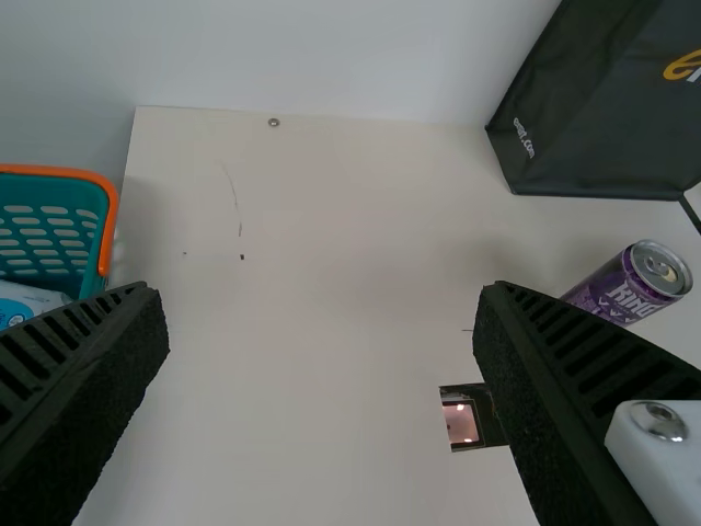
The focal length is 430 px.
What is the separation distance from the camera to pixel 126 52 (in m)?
0.470

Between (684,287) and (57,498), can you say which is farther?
(684,287)

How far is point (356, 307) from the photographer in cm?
44.3

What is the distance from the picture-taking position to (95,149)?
1.895ft

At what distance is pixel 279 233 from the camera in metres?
0.471

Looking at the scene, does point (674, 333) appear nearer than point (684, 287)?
No

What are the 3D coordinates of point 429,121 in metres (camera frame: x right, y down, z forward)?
(0.114, -0.194, 0.611)

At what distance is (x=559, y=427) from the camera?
0.071 m

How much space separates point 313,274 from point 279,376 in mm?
113

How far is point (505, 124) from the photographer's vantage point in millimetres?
594

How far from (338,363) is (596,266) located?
0.356 metres

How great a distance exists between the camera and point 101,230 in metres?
0.371

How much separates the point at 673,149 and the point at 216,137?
0.577m

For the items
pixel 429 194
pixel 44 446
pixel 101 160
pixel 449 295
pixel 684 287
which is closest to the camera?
pixel 44 446

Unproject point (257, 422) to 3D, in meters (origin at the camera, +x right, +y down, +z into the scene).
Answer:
(-0.080, 0.144, 0.370)

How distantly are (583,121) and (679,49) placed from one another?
3.95 inches

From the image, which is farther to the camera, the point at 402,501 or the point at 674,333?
the point at 674,333

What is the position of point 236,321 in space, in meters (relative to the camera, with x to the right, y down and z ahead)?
(-0.110, 0.063, 0.411)

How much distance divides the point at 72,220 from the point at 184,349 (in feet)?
0.671

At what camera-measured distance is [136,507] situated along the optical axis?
1.057 feet

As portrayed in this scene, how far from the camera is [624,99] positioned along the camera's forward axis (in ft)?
1.504

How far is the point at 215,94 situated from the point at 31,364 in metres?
0.511

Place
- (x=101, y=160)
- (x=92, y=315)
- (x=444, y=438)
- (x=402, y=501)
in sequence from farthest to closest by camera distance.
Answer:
(x=101, y=160) → (x=444, y=438) → (x=402, y=501) → (x=92, y=315)
